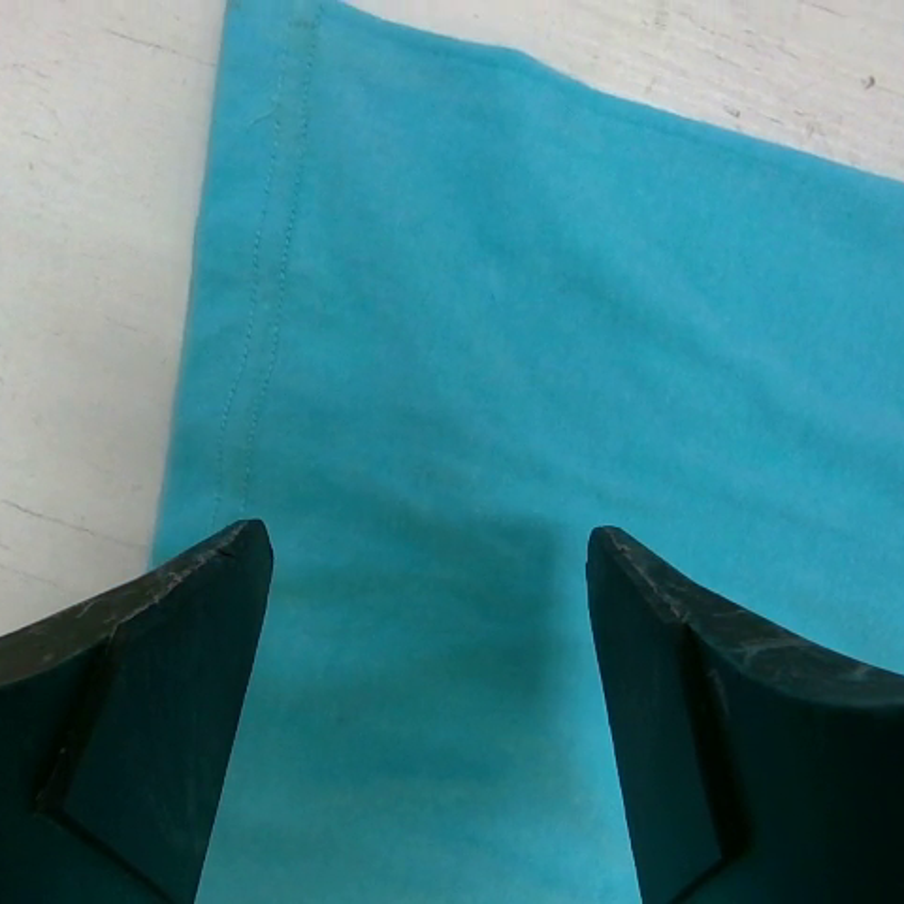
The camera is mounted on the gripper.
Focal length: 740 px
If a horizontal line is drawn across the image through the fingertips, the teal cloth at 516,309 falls above it.
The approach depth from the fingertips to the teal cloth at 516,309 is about 5.5 cm.
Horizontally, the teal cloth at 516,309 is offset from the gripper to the right.
